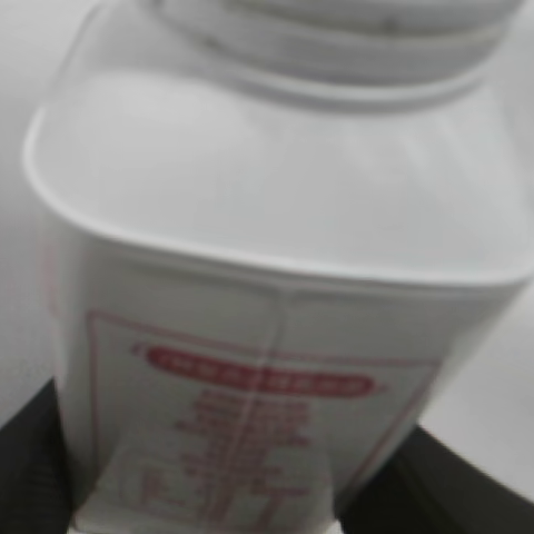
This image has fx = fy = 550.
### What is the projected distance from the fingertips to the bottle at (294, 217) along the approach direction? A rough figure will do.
~70mm.

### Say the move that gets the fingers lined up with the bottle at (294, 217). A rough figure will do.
29mm right and 22mm up.

